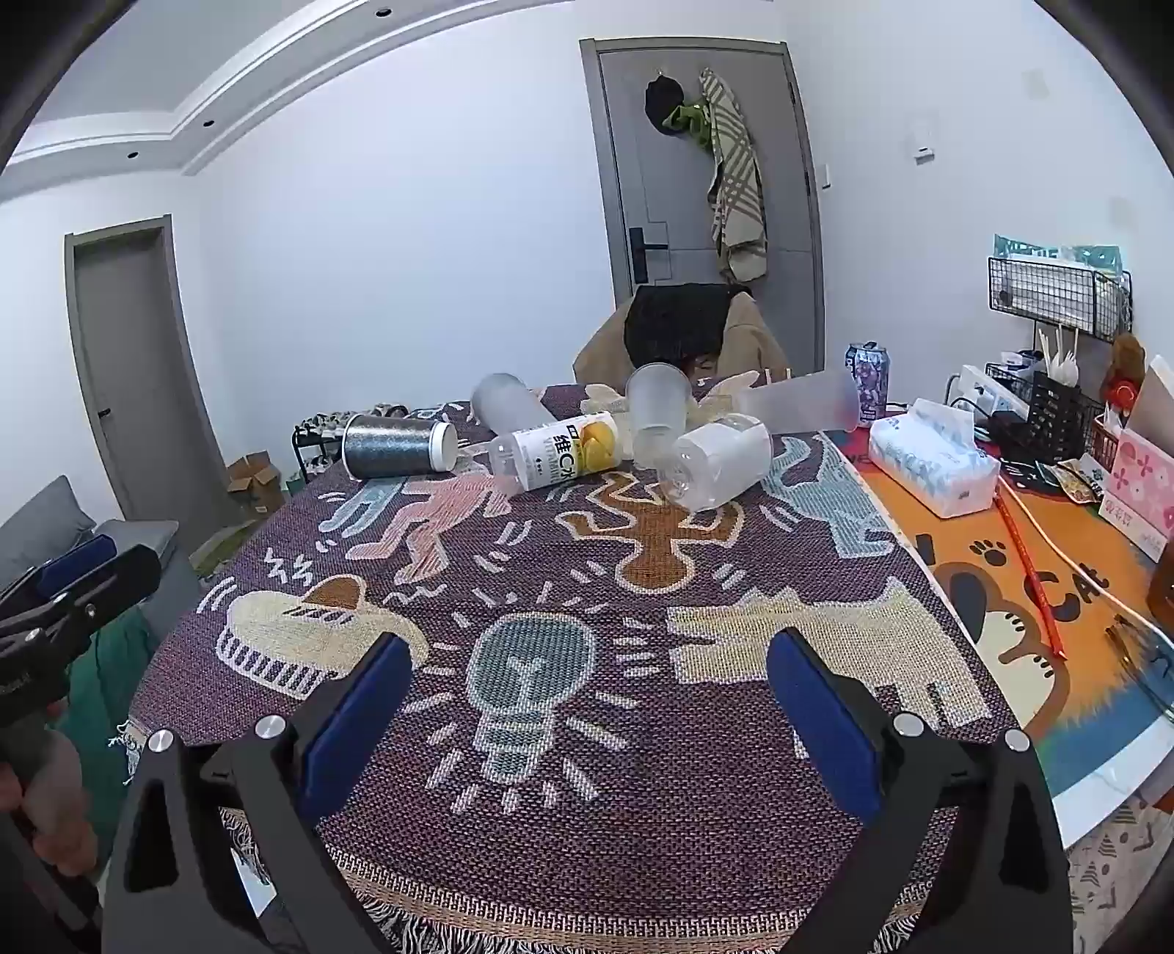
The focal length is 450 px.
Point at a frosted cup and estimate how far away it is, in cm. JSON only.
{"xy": [658, 389], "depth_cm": 52.9}
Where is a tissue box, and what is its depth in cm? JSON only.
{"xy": [923, 448], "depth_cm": 35.1}
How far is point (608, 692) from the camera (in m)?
0.237
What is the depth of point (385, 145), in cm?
140.5
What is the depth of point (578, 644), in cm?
27.2
